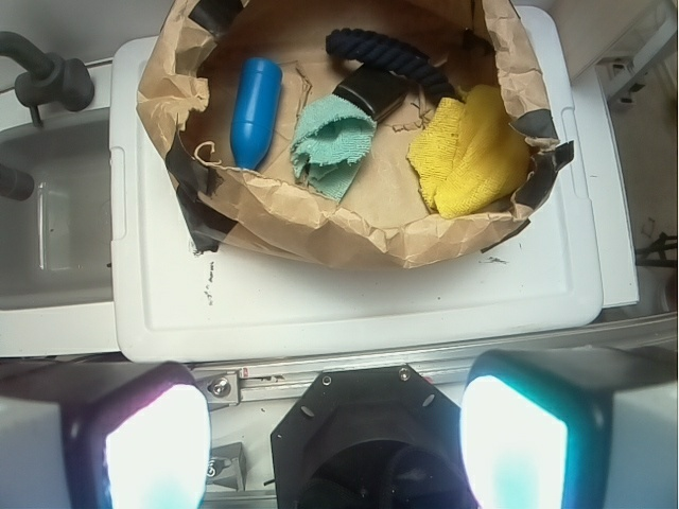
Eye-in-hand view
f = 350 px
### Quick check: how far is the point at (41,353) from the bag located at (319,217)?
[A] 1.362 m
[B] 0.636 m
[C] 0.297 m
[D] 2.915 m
[C] 0.297 m

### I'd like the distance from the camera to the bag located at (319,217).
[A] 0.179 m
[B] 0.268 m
[A] 0.179 m

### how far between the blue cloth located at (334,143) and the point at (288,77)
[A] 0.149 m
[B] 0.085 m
[B] 0.085 m

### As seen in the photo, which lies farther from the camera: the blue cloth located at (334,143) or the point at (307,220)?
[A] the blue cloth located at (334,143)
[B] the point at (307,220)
[A] the blue cloth located at (334,143)

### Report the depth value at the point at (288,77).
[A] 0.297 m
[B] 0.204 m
[A] 0.297 m

